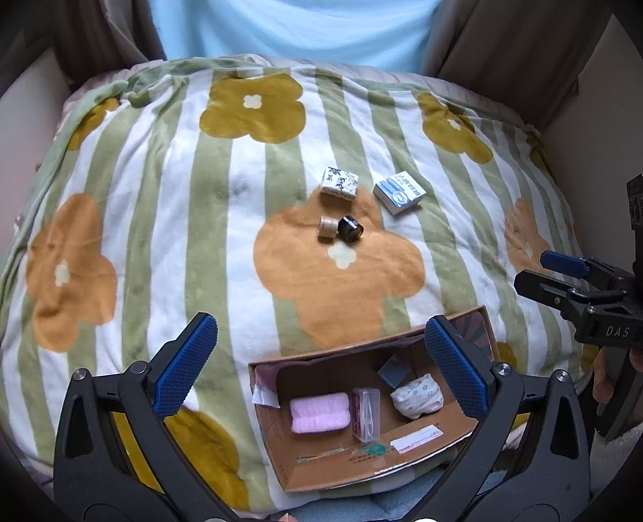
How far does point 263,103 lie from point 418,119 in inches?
16.96

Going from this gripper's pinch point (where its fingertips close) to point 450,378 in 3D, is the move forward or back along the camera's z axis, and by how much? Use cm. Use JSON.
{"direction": "back", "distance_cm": 5.1}

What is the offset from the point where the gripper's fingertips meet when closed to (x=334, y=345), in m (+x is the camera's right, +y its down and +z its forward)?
(0.019, 0.118, 0.230)

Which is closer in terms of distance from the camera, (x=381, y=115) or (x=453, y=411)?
(x=453, y=411)

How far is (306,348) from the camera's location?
352mm

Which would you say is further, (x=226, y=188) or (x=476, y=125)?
(x=476, y=125)

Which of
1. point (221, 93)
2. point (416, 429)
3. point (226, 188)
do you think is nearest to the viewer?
point (416, 429)

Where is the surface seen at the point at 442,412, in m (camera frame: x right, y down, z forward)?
(0.199, 0.274, 0.303)

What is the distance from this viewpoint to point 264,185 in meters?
0.447

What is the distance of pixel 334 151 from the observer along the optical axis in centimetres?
50.6

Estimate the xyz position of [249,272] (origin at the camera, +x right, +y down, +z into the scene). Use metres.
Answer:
(-0.120, 0.041, 0.387)

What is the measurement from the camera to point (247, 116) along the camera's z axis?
0.505 metres

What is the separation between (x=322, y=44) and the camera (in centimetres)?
68.1

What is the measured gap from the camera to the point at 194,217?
0.402 m

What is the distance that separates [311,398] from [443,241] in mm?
382

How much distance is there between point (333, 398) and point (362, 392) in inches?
1.66

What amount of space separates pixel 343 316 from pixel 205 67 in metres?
0.785

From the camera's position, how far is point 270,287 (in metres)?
0.382

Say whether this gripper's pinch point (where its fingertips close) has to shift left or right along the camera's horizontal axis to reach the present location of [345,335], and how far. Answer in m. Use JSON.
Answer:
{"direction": "right", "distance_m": 0.036}

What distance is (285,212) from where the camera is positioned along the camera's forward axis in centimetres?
43.9

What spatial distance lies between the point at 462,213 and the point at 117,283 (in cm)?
73.0

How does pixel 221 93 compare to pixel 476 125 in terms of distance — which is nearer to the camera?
pixel 221 93

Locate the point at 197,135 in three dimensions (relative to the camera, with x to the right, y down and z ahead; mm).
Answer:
(-281, -251, 458)

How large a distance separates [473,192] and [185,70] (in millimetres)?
902

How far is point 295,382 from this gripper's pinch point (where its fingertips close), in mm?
263

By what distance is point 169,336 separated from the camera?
1.041ft

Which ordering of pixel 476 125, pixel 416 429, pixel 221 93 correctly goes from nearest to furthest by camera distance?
pixel 416 429 → pixel 221 93 → pixel 476 125
